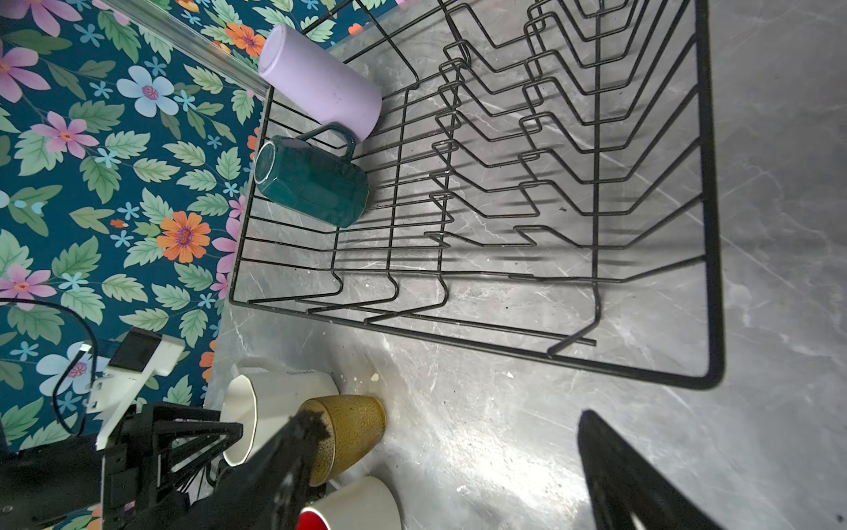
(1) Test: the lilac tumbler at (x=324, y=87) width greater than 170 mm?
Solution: no
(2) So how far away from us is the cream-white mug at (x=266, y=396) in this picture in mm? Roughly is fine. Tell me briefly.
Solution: I'd say 313 mm.
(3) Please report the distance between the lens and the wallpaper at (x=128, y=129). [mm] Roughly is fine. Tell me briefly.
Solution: Roughly 578 mm.
